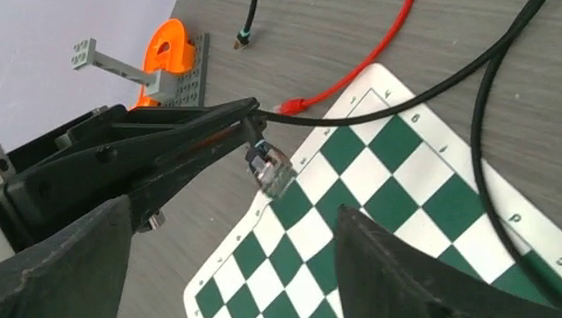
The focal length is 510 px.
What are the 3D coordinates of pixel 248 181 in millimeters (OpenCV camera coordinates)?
(-36, 24, 538)

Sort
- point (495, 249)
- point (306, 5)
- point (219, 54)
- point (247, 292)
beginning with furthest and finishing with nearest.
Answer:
point (219, 54), point (306, 5), point (247, 292), point (495, 249)

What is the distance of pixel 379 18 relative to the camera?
465 mm

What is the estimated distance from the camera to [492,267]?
35.2 cm

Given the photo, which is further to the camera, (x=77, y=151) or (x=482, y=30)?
(x=482, y=30)

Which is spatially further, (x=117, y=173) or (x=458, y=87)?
(x=458, y=87)

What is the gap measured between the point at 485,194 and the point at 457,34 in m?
0.132

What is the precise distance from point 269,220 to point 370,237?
393 mm

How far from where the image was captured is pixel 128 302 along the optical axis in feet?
2.127

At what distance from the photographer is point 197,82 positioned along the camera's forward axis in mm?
631

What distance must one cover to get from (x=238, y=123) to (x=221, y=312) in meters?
0.319

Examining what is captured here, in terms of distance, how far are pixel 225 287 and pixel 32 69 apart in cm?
43.9

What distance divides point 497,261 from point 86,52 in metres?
0.463

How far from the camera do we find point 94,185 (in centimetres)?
22.8

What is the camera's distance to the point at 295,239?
47.5 centimetres

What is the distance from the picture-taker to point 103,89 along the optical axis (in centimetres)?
78.2

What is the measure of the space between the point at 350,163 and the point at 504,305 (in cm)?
37.6

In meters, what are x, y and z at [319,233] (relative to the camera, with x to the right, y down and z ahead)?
(0.032, 0.066, 0.457)

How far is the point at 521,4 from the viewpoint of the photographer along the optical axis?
14.92 inches

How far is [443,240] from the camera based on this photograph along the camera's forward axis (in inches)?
14.93

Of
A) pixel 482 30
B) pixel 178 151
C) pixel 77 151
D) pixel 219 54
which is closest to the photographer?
pixel 77 151

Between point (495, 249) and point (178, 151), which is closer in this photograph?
point (178, 151)

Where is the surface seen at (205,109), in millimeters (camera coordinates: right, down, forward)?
(-42, -27, 274)
